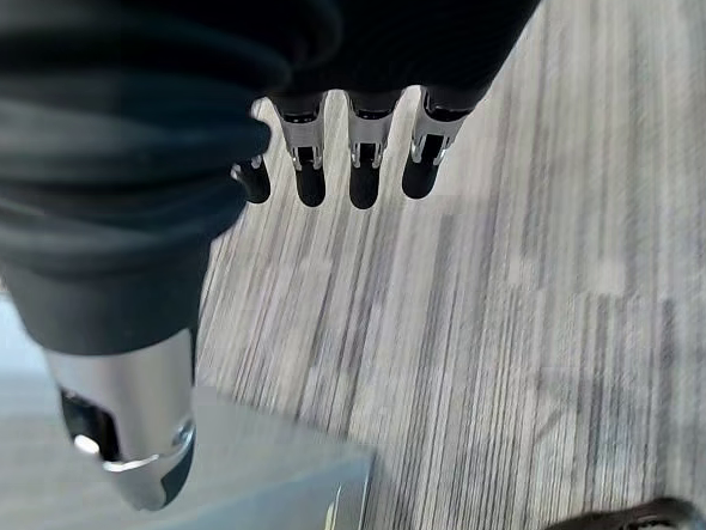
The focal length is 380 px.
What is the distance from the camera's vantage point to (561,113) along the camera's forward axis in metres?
0.592

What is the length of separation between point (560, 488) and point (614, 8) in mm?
680

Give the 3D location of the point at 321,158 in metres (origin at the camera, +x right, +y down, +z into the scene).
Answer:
(-0.013, -0.042, 0.154)

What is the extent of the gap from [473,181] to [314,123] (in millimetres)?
549

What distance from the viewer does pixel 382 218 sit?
2.218 feet

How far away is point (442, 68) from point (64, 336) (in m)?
0.076

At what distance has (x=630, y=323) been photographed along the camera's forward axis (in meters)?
0.474

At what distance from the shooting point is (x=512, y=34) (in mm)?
67

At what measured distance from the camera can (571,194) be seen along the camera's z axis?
550mm

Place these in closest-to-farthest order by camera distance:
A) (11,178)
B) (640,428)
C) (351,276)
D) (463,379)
(11,178) → (640,428) → (463,379) → (351,276)

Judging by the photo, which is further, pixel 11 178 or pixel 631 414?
pixel 631 414

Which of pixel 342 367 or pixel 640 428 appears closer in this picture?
pixel 640 428

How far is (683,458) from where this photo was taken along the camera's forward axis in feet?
1.358

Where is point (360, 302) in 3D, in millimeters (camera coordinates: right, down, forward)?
(14, 65, 646)

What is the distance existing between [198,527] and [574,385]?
17.68 inches

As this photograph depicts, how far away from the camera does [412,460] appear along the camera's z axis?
528mm

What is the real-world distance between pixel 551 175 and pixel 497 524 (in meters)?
0.478

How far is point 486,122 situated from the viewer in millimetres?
642

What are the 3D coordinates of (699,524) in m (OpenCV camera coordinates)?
(0.358, 0.268, 0.383)

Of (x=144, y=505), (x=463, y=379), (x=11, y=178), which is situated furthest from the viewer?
(x=463, y=379)

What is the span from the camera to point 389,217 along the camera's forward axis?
67.0 centimetres

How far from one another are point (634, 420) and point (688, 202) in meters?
0.272
